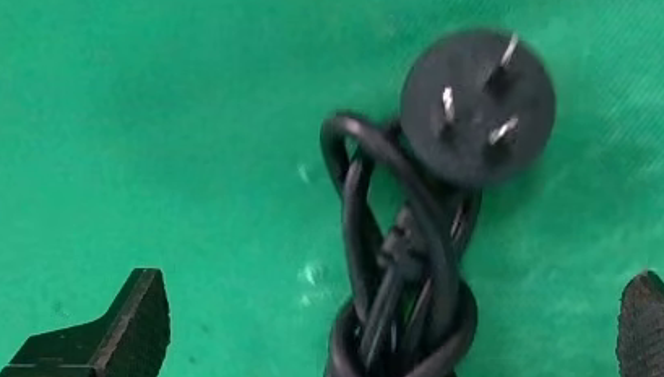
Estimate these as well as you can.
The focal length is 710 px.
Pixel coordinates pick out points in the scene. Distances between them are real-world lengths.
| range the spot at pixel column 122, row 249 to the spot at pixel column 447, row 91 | 11.7 cm |
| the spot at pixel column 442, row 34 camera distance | 20.4 cm |
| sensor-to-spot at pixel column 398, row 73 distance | 20.8 cm |
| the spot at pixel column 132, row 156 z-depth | 22.7 cm |
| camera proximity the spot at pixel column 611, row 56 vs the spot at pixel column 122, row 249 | the spot at pixel column 611, row 56 |
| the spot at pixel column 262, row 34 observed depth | 21.4 cm |
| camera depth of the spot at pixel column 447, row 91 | 18.8 cm |
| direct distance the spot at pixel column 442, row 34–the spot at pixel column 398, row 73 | 1.6 cm |
